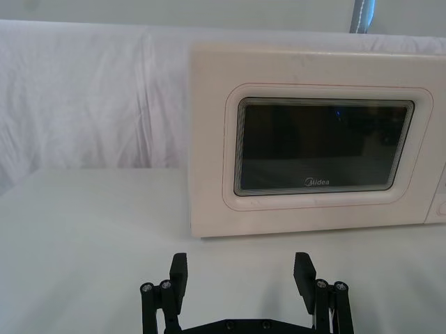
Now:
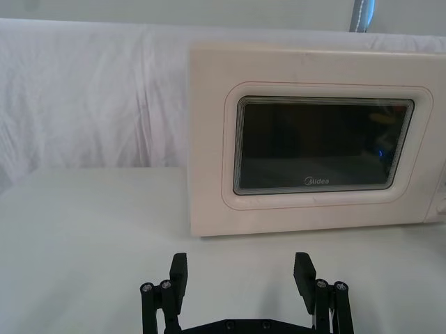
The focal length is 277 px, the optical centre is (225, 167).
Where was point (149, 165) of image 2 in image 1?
[150, 166]
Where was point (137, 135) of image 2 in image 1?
[138, 136]
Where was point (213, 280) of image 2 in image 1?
[214, 281]
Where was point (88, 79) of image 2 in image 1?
[89, 80]
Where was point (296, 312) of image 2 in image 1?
[296, 312]
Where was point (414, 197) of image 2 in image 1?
[414, 198]
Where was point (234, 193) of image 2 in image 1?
[235, 194]
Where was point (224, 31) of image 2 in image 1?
[225, 32]
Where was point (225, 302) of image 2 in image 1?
[226, 303]
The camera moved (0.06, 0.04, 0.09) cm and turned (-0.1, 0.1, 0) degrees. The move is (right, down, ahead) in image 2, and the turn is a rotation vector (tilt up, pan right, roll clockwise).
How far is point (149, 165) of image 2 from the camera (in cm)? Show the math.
Same point in image 1: (150, 166)
Lens distortion: small
Corrected for the turn = (150, 166) rotated by (0.1, -0.1, 0) degrees = (149, 166)
Parallax in y = 166 − 165 = 1 px, too small to triangulate
Depth by eye ≈ 69.2 cm
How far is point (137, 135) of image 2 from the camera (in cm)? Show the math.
Same point in image 1: (138, 136)
Lens distortion: small
Corrected for the turn = (138, 136) rotated by (0.1, -0.1, 0) degrees = (137, 135)
Parallax in x = 137 − 137 = 0 px, too small to triangulate
Depth by eye ≈ 66.3 cm
